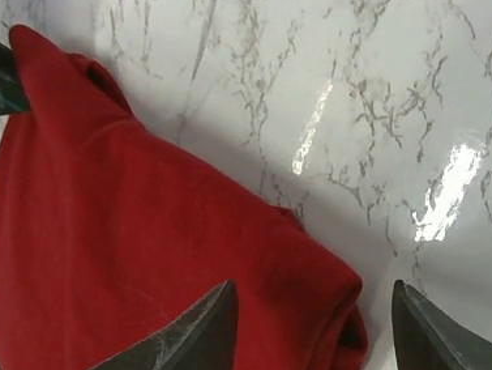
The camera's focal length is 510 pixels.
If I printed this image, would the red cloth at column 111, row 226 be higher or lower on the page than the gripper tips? The red cloth at column 111, row 226 is higher in the image.
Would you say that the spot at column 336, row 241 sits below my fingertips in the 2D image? No.
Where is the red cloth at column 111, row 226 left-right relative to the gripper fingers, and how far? About 8.4 cm to the left.
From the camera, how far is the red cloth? Roughly 21.0 cm.
